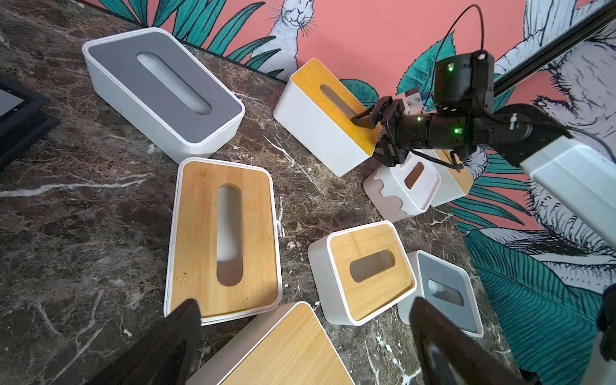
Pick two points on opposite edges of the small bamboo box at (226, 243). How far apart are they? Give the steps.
Real size ≈ 12.2 cm
Edges: (170, 238), (278, 248)
Apparent size = √((278 - 170)² + (248 - 238)²) = 108 px
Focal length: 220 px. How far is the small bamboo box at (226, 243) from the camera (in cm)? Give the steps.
Distance = focal length · real size / apparent size = 220 · 12.2 / 108 = 24.9 cm
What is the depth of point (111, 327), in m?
0.219
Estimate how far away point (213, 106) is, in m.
0.322
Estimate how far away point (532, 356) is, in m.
0.567
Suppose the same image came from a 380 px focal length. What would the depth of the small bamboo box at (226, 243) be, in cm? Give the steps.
Distance = focal length · real size / apparent size = 380 · 12.2 / 108 = 42.9 cm
